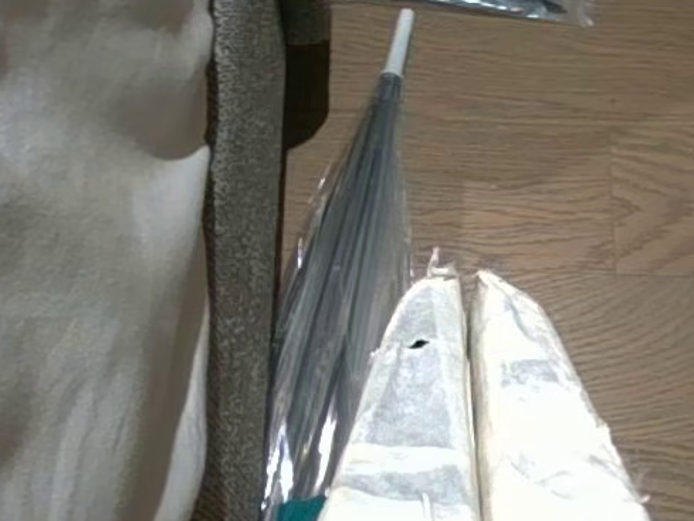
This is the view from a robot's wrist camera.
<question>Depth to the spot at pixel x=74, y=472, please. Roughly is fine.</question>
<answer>~0.22 m</answer>
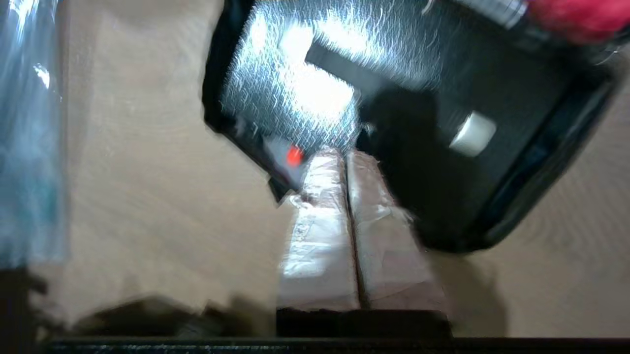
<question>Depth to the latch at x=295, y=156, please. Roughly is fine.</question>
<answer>~0.30 m</answer>
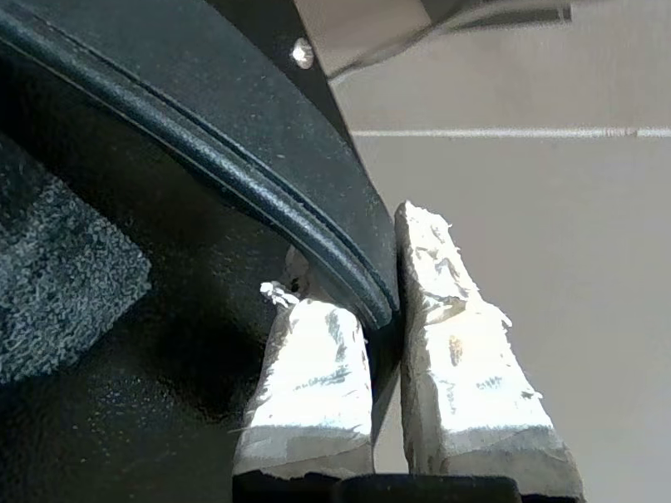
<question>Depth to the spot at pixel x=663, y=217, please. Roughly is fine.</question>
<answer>~0.47 m</answer>
